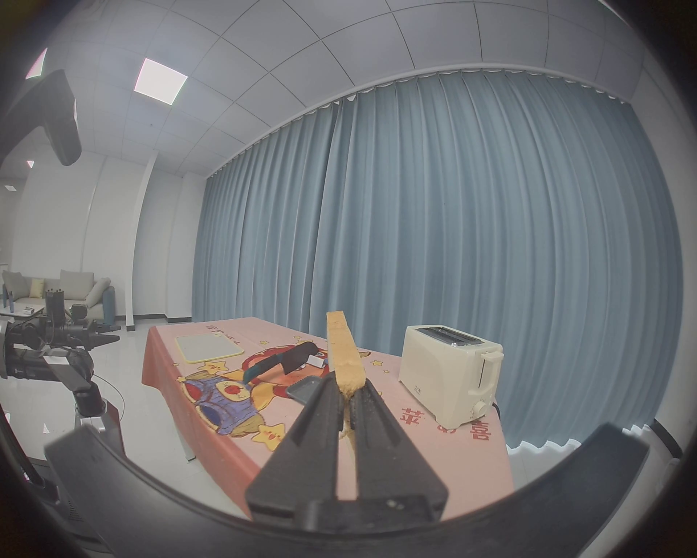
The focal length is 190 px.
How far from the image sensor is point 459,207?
0.995m

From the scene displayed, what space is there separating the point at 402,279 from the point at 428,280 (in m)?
0.165

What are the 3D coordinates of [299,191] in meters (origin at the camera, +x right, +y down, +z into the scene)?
(-0.457, -0.815, 1.634)

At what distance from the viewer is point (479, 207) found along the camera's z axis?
95.6 cm

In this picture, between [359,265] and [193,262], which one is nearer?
[359,265]

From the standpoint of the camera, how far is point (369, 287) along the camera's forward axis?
1259 mm

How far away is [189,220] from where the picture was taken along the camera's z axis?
9.462 ft

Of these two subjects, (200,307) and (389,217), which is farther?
(200,307)

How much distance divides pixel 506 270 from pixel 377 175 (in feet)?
3.482

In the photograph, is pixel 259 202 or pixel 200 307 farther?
pixel 200 307

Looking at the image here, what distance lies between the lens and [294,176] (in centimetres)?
170.3

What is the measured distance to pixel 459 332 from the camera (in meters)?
0.418

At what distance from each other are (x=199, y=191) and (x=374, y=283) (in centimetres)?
402.1

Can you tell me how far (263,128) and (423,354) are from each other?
9.687 ft

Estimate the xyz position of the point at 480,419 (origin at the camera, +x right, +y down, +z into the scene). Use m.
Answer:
(0.274, 0.292, 0.283)

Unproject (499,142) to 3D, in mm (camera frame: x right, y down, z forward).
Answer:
(988, -891, 849)

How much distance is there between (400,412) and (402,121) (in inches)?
69.81

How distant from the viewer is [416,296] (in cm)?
110.8

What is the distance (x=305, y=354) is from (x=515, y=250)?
1.195 m

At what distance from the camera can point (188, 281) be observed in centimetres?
296.4

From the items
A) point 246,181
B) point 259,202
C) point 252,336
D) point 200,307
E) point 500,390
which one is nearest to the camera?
point 252,336

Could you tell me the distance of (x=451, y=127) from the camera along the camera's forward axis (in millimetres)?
1006

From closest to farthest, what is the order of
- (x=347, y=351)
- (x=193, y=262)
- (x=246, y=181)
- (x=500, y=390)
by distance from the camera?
(x=347, y=351) → (x=500, y=390) → (x=246, y=181) → (x=193, y=262)
